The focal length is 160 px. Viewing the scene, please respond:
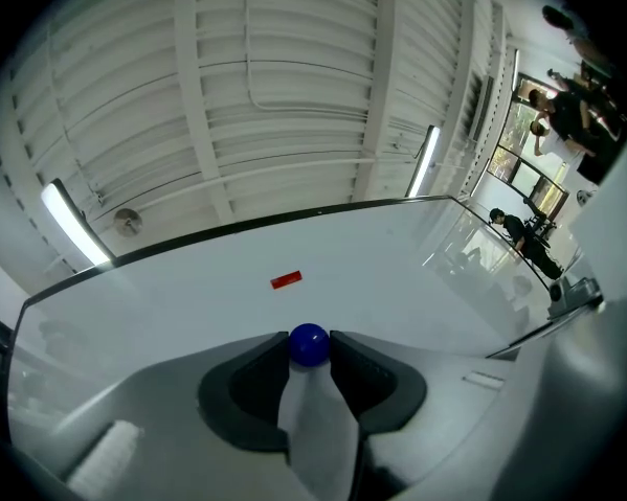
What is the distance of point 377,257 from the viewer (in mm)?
179

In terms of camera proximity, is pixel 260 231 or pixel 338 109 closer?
pixel 260 231

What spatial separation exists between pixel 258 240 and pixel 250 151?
50.03 inches

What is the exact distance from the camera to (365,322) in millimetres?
124

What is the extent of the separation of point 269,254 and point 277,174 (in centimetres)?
139.7

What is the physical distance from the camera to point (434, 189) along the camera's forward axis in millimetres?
2733

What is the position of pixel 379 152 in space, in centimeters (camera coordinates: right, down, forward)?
(68.4, -101.7, 142.7)

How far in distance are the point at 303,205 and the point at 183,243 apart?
64.52 inches

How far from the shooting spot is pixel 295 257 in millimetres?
164

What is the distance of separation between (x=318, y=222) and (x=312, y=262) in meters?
0.070

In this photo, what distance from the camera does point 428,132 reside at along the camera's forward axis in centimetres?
126.0

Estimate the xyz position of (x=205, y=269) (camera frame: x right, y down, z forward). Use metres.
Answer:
(-0.108, 0.019, 0.139)

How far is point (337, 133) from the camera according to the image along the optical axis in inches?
50.96

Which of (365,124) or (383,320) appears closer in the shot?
(383,320)

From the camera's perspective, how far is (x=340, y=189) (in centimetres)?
181.6

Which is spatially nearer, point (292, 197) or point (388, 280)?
point (388, 280)

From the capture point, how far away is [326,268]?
6.28 inches
